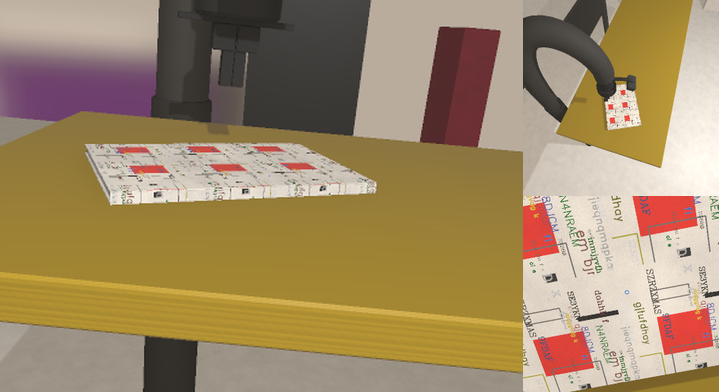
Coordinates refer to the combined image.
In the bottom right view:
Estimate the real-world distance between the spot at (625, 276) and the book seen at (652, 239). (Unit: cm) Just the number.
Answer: 2.4
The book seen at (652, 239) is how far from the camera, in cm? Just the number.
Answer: 17.2
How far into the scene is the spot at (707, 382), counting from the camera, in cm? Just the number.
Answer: 21.5
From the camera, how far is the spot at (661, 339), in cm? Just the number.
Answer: 19.3
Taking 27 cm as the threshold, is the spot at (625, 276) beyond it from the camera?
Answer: No.
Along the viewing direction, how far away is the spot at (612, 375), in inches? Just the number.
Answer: 8.0
